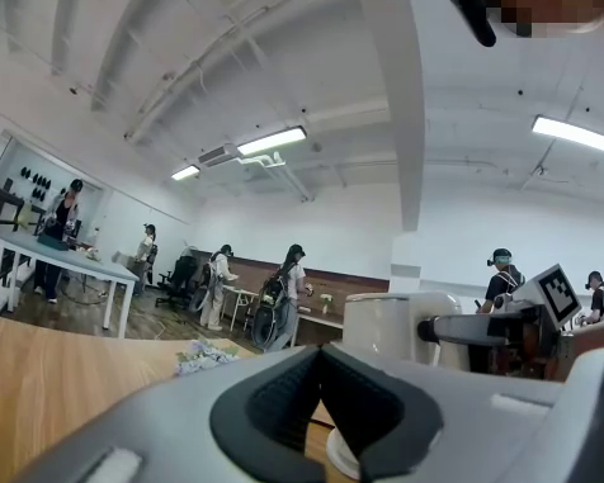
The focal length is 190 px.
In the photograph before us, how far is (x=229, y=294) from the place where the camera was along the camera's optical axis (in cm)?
392.5

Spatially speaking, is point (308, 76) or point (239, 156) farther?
point (239, 156)

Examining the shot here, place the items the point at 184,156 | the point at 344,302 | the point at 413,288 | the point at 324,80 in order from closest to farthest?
the point at 324,80 → the point at 413,288 → the point at 344,302 → the point at 184,156

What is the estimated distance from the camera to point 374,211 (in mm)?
3274

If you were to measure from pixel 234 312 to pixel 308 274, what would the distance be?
5.773ft

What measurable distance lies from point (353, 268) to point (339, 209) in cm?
118.2

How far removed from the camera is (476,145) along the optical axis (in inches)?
77.30

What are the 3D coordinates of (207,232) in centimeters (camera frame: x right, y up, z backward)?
(-275.5, 27.6, -537.2)

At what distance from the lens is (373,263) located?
9.846 feet

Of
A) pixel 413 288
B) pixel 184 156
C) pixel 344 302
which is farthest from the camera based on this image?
pixel 184 156

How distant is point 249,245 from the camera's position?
4.409 m

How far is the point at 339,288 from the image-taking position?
3.121 m

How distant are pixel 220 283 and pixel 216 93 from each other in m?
3.217

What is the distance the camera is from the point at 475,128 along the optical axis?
176.6 cm

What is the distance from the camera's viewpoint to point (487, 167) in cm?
205.2

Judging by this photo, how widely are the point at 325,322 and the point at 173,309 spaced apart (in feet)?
10.426

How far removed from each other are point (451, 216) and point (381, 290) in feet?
5.536

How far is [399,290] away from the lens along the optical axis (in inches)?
97.70

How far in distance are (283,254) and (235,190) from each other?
2.560 meters

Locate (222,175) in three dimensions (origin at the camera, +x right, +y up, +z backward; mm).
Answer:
(-1743, 1447, -4008)

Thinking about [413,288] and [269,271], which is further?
[269,271]

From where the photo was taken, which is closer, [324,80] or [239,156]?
[324,80]

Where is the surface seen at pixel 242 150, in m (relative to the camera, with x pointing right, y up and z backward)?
(-0.966, 1.476, -2.929)
